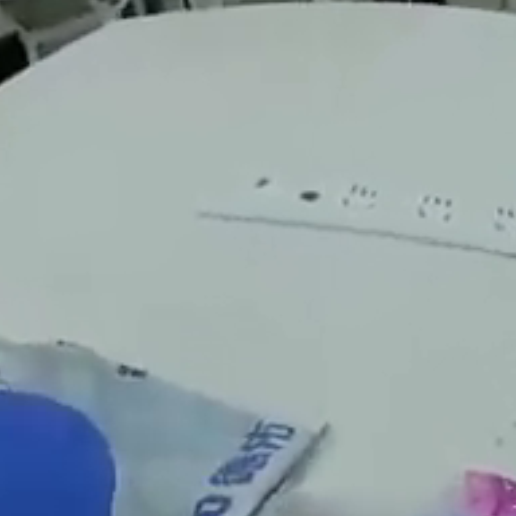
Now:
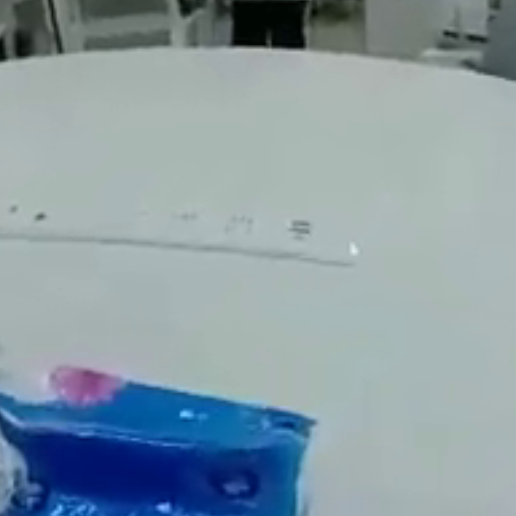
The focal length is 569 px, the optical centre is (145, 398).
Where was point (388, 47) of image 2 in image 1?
out of view
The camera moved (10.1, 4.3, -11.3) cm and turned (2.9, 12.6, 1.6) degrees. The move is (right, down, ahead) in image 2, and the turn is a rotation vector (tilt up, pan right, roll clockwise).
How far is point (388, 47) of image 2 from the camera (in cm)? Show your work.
Match in image 1: out of view, so can't triangulate
Depth by eye ≈ 218.8 cm
